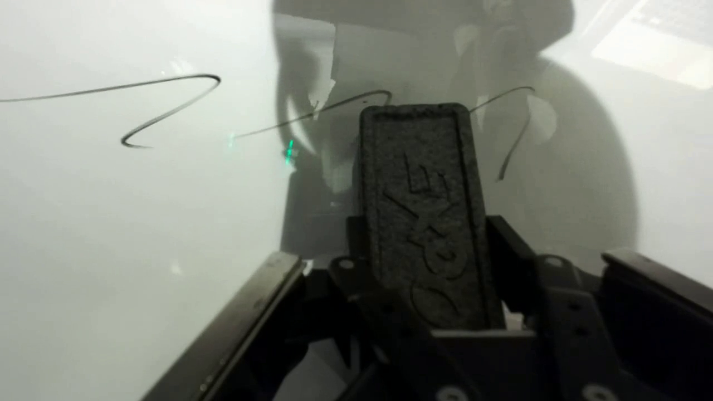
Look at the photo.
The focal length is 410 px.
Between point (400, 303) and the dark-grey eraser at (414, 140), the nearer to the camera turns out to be point (400, 303).
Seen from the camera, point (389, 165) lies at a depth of 166 millimetres.
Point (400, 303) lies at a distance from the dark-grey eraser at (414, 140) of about 91 millimetres.
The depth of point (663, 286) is 109 millimetres.
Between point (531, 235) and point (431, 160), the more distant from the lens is point (531, 235).
